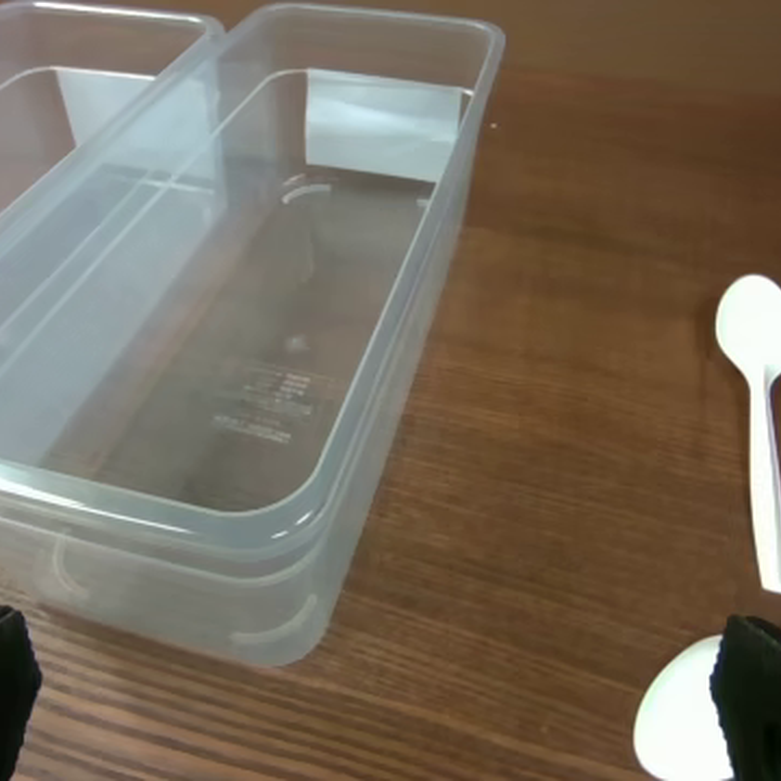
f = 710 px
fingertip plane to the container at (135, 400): 7.9 inches
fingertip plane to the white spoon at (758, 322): 9.6 inches
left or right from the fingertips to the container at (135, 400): left
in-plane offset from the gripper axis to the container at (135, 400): 4.1 inches to the left / 2.3 inches down
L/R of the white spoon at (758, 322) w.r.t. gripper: right
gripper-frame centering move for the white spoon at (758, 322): 7.1 inches to the right / 1.5 inches down
